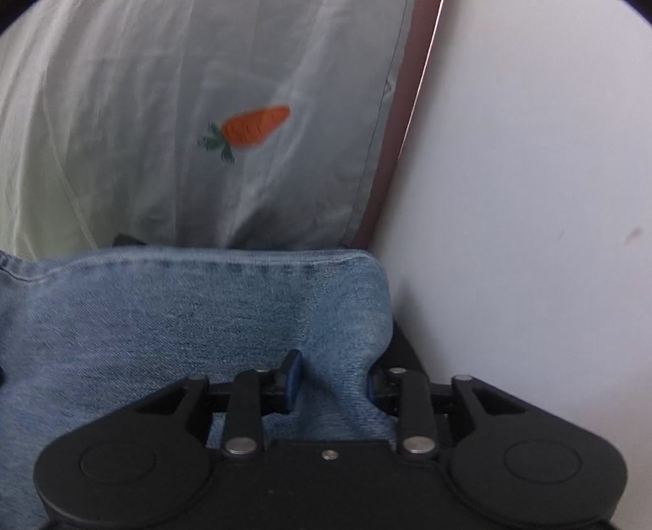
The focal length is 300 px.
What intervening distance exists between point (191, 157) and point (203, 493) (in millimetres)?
250

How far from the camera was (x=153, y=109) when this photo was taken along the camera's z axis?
186 mm

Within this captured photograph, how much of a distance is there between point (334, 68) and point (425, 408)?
228 mm

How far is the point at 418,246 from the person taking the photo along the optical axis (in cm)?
22.8

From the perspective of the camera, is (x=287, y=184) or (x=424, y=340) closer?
(x=424, y=340)

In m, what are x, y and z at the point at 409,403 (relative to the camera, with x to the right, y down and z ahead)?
(0.020, 0.032, 0.074)

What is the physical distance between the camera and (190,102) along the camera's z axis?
0.19m

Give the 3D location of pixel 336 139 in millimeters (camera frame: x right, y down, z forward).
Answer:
(4, -115, 227)

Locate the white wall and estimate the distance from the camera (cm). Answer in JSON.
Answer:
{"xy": [529, 183], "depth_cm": 11.9}

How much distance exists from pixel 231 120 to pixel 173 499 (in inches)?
9.51

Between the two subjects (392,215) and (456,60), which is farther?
(392,215)

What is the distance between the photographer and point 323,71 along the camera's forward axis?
0.19m

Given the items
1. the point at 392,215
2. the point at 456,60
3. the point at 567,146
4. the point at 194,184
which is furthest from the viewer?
the point at 392,215

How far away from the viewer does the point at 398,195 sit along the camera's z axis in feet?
0.87

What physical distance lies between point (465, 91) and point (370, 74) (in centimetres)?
7.5

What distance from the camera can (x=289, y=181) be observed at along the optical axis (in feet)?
0.81

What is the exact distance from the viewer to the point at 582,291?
91 mm

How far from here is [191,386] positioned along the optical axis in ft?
0.26
